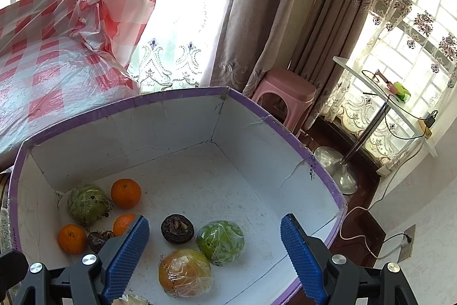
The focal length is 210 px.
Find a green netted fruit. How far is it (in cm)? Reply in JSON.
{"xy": [221, 239], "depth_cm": 23.0}
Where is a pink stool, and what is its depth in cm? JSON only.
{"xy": [297, 92], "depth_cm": 92.8}
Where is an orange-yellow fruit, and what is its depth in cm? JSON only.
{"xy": [123, 221], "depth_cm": 20.9}
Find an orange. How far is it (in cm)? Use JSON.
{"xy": [124, 190], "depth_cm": 24.2}
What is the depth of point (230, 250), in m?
0.229
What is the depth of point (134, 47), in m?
0.378
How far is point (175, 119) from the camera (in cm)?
29.3
